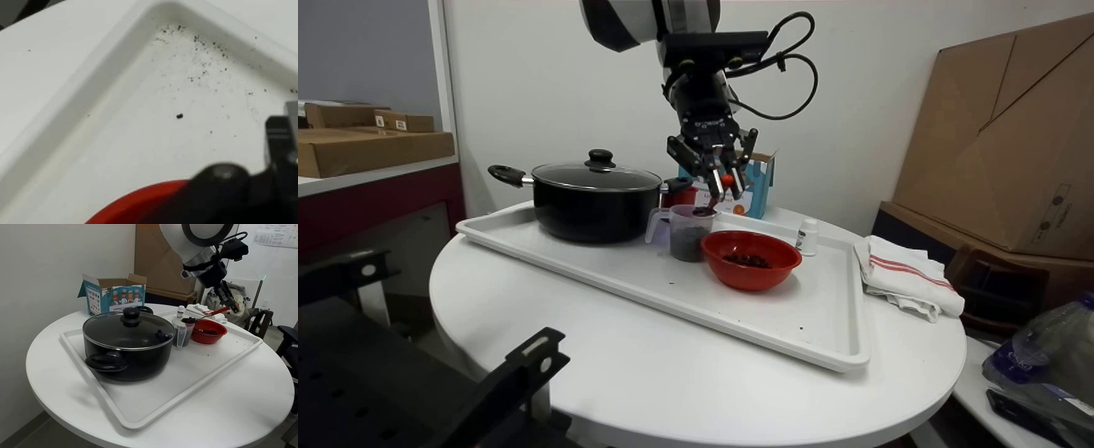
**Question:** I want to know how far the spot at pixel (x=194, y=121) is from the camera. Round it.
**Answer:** 14 inches

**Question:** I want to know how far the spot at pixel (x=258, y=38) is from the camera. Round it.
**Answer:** 13 inches

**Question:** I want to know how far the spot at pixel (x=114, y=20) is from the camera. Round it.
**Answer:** 17 inches

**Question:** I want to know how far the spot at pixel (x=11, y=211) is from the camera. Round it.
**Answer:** 15 inches

